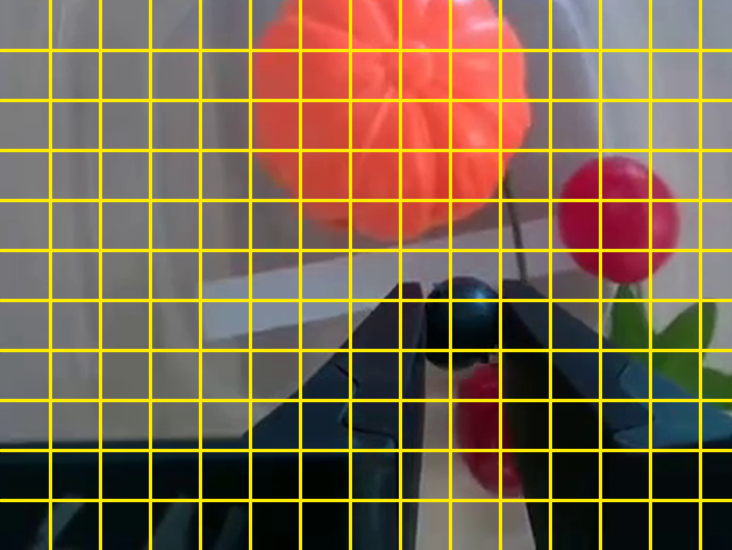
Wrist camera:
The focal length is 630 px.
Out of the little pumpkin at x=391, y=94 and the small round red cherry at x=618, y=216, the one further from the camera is the small round red cherry.
